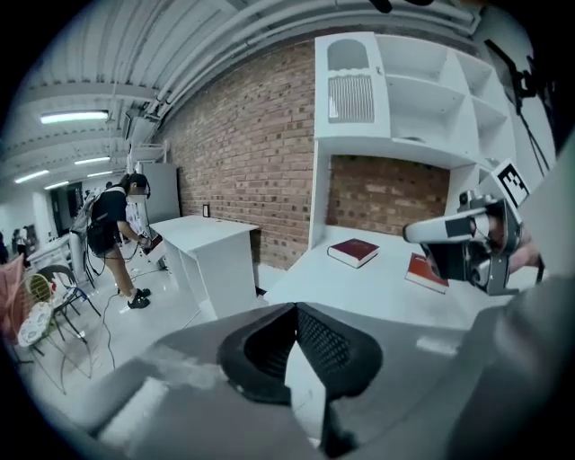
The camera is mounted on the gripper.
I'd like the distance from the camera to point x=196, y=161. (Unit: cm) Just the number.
127.6
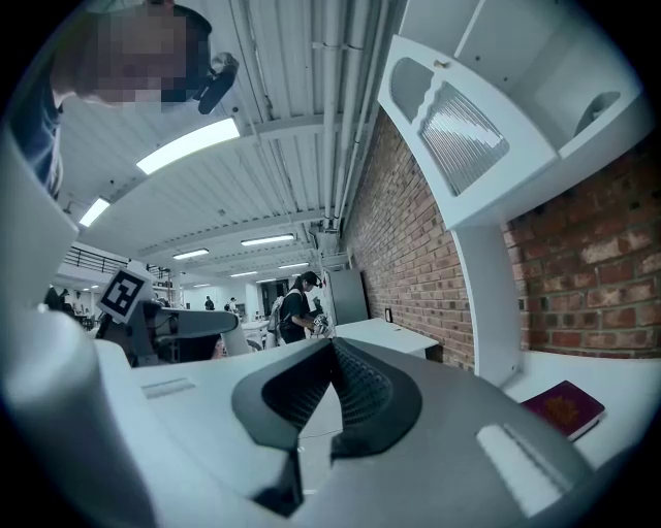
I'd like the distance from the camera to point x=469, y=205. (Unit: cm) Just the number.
26.1
